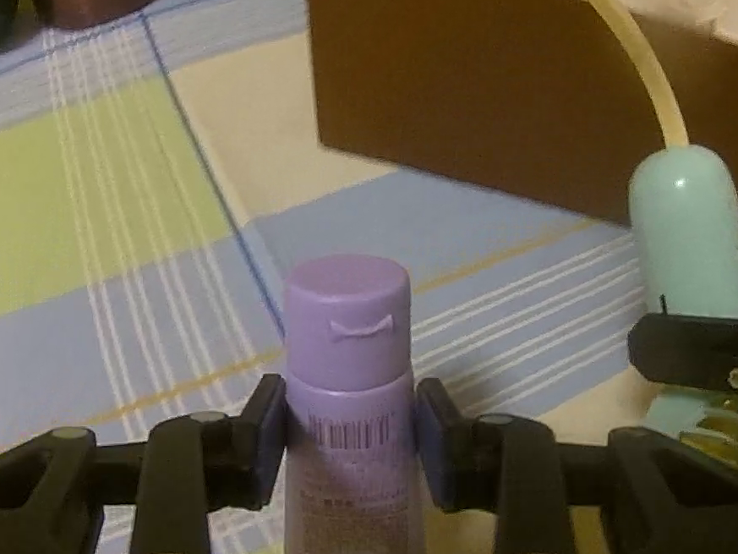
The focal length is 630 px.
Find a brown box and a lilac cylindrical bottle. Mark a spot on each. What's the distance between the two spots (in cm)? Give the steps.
Brown box: pixel (457, 51), depth ~ 25.6 cm
Lilac cylindrical bottle: pixel (354, 505), depth ~ 13.4 cm
Gap in the image plane ~ 14.6 cm
Depth gap = 25.6 - 13.4 = 12.2 cm
Straight-line distance = sqrt(gap in the image plane**2 + depth gap**2) = sqrt(14.6**2 + 12.2**2) = 19.0 cm
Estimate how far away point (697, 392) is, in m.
0.151
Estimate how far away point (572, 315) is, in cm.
26.8
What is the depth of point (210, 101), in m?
0.365
